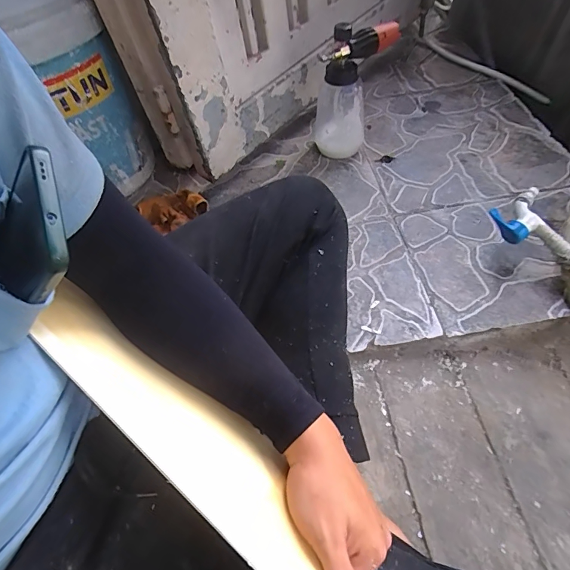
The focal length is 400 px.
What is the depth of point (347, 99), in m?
0.76
